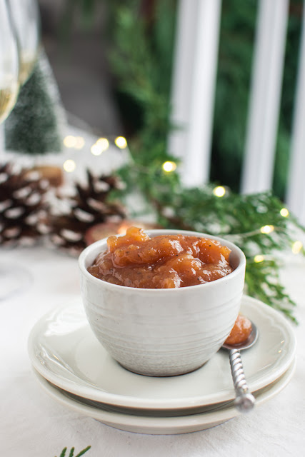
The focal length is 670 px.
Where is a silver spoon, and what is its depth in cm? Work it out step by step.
Location: (238, 373)
Edges: (242, 412), (251, 322)
Apparent size = √((251 − 242)² + (412 − 322)²) = 90 px
Real size ≈ 4.6 cm
Depth = focal length × real size / apparent size = 670 × 4.6 / 90 = 34.2 cm
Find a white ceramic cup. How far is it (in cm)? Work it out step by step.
Location: (163, 315)
Edges: (87, 318), (237, 312)
Apparent size = √((237 − 87)² + (318 − 312)²) = 150 px
Real size ≈ 8.2 cm
Depth = focal length × real size / apparent size = 670 × 8.2 / 150 = 36.6 cm
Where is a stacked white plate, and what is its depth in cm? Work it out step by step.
Location: (153, 395)
Edges: (35, 373), (290, 375)
Apparent size = √((290 − 35)² + (375 − 373)²) = 255 px
Real size ≈ 14.0 cm
Depth = focal length × real size / apparent size = 670 × 14.0 / 255 = 36.8 cm
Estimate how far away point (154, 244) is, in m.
0.392
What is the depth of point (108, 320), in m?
0.371
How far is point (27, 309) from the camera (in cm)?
50.9
